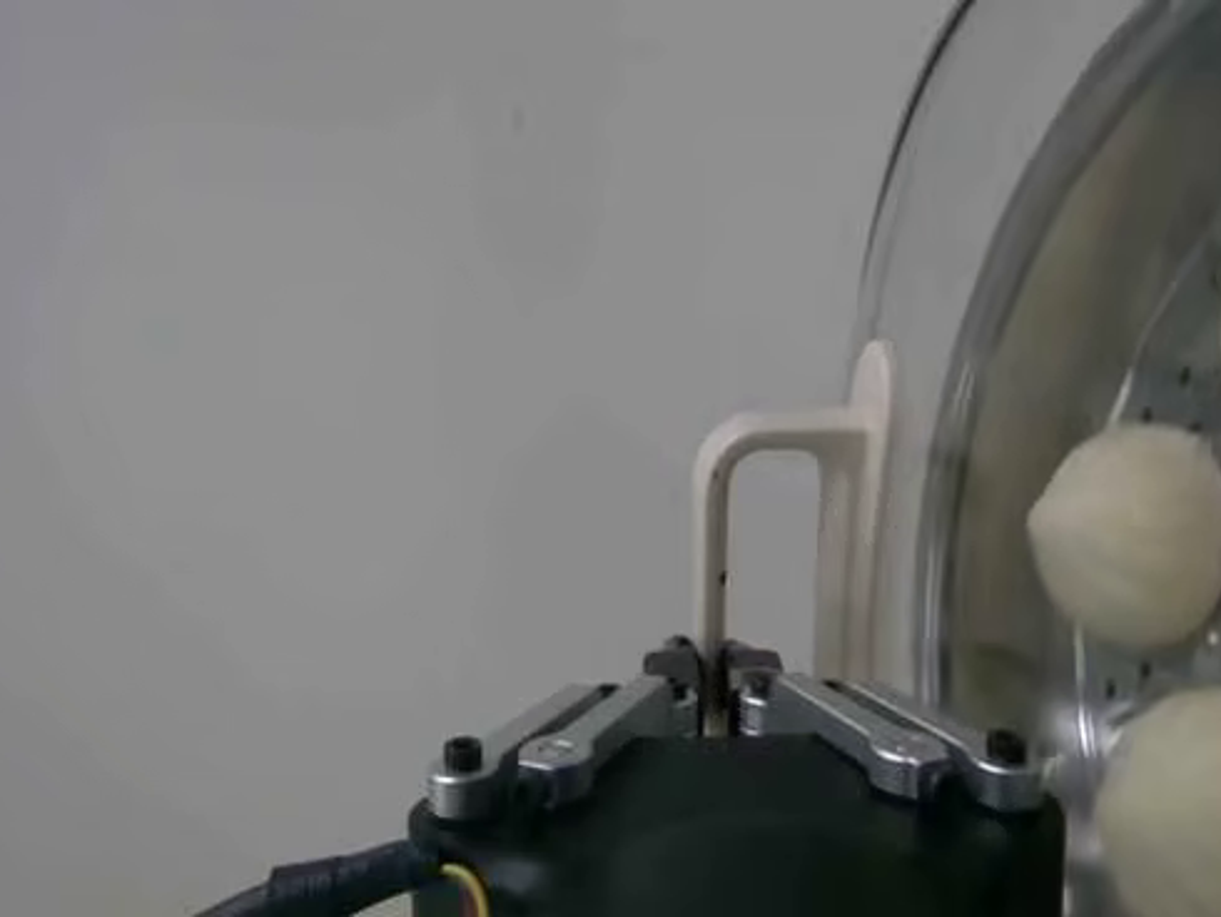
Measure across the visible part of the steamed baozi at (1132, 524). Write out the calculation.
True span ≈ 8.1 cm
Opposite edges: (1132, 424), (1132, 649)
Apparent span = 649 − 424 = 225 px
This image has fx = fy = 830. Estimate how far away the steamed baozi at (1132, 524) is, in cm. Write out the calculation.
Depth = focal length × true span ÷ apparent span = 830 × 8.1 ÷ 225 = 29.9 cm
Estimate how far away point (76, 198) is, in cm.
54.5
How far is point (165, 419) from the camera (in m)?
0.571
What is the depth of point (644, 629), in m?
0.594
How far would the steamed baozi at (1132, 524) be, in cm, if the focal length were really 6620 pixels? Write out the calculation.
Depth = focal length × true span ÷ apparent span = 6620 × 8.1 ÷ 225 = 238.3 cm
